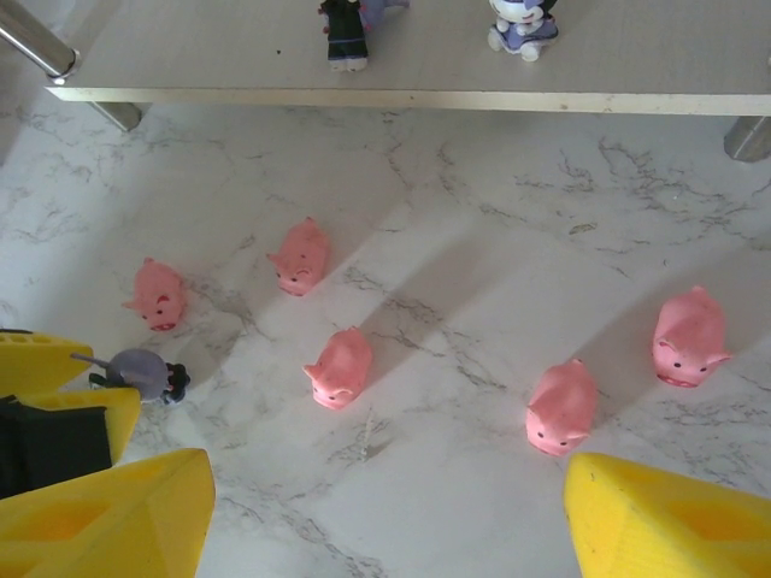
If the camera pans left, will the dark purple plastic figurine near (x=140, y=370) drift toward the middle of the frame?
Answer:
yes
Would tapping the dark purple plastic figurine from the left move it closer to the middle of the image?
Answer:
yes
